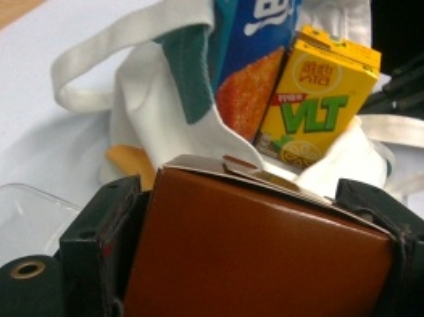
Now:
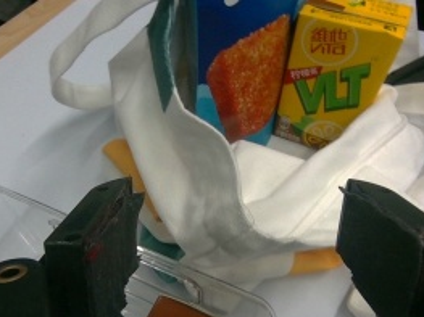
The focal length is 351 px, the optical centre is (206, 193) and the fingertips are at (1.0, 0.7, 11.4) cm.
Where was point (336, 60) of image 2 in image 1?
[320, 89]
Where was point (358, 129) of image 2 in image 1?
[339, 150]
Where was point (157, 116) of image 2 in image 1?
[178, 127]
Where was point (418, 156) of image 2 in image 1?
[381, 176]
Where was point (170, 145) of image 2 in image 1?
[192, 154]
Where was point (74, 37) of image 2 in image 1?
[92, 44]
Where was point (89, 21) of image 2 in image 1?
[113, 31]
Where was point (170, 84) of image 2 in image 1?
[207, 100]
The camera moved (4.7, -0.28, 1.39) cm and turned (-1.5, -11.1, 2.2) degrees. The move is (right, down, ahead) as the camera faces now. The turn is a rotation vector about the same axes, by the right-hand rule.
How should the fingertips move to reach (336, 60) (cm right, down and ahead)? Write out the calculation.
Match in image 1: (320, 89)
Lens distortion: small
With the camera's turn undone = (320, 89) rotated by (1.5, 11.1, -2.2) degrees = (398, 63)
Disparity in x = 398 - 336 = 62 px
Pixels from centre = 398 - 206 = 192 px
Depth = (focal length * move right - pixels from centre * move ahead) / disparity = (351 * 4.7 - 192 * 1.39) / 62 = (1649.7 - 266.88) / 62 = 1382.82 / 62 = 22.3 cm
Right of the camera: about 8.3 cm
Down from the camera: about -8.6 cm
Offset = (right, down, depth) - fingertips = (8.3, -8.6, 22.3) - (1.0, 0.7, 11.4) = (7.3, -9.3, 10.9) cm
If I closed now, would that point be between the fingertips? no
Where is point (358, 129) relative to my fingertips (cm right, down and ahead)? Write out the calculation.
Match in image 1: (339, 150)
Lens distortion: small
With the camera's turn undone = (339, 150) rotated by (1.5, 11.1, -2.2) degrees = (423, 129)
Disparity in x = 423 - 358 = 65 px
Pixels from centre = 423 - 206 = 217 px
Depth = (focal length * move right - pixels from centre * move ahead) / disparity = (351 * 4.7 - 217 * 1.39) / 65 = (1649.7 - 301.63) / 65 = 1348.07 / 65 = 20.7 cm
Right of the camera = (x - centre x) * depth / focal length = (358 - 206) * 20.7 / 351 = 9.0 cm
Down from the camera = (y - centre y) * depth / focal length = (129 - 193) * 20.7 / 351 = -3.8 cm
Offset = (right, down, depth) - fingertips = (9.0, -3.8, 20.7) - (1.0, 0.7, 11.4) = (8.0, -4.5, 9.3) cm
If I closed now, would that point be between the fingertips? no
